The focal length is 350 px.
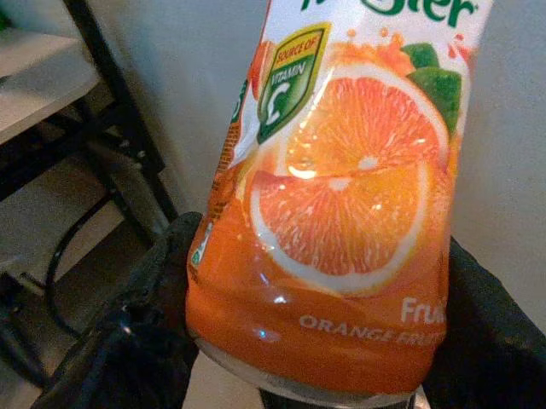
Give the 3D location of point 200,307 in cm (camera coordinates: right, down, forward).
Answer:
(-1.3, 2.0, 6.3)

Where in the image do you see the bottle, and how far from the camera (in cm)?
(333, 196), 5.9 cm

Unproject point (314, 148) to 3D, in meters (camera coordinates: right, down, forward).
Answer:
(0.007, -0.009, 0.061)

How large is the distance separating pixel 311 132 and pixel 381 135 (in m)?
0.01

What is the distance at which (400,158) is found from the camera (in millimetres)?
61

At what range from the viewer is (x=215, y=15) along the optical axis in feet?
1.15

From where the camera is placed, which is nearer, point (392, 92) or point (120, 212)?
point (392, 92)

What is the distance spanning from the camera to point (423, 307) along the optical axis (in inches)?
2.37

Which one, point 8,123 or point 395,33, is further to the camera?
point 8,123

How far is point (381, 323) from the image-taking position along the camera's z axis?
5.8 centimetres

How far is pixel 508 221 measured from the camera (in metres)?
0.32

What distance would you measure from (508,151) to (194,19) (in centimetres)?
32.8

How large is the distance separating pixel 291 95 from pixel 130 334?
50 millimetres

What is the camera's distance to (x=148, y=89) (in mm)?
512

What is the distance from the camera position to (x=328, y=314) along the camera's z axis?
2.25 inches

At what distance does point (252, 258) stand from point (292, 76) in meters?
0.03

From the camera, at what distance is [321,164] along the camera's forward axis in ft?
0.20

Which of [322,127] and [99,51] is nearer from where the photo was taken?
[322,127]
